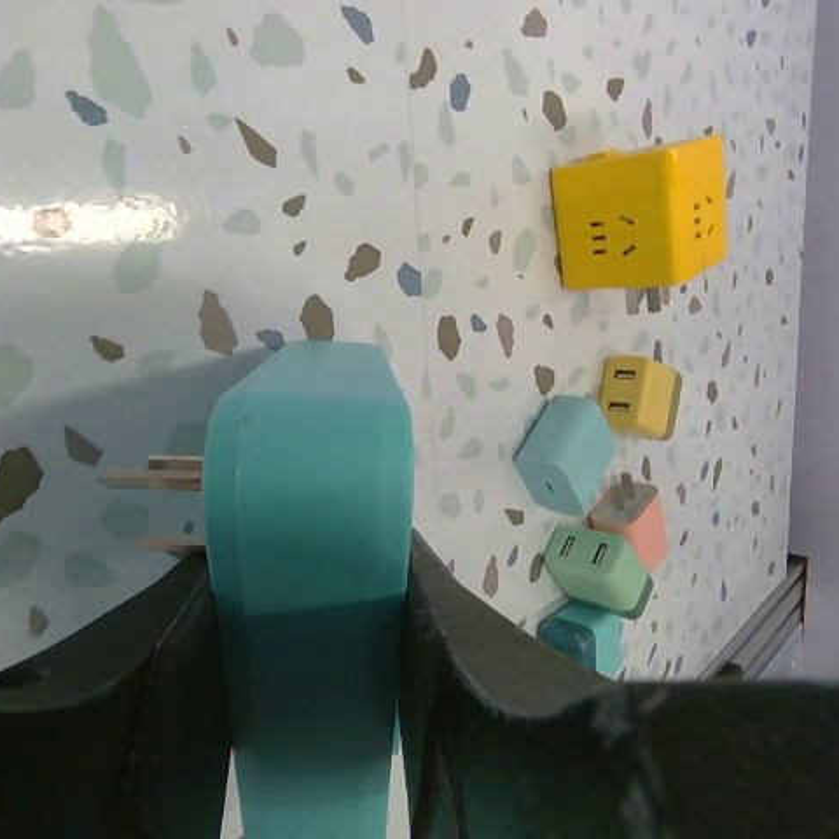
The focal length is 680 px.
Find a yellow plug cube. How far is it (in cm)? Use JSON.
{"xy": [637, 214], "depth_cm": 30.0}
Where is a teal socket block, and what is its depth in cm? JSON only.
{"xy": [306, 481], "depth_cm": 10.3}
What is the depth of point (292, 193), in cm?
22.6
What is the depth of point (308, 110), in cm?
22.7
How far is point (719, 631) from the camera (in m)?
0.56
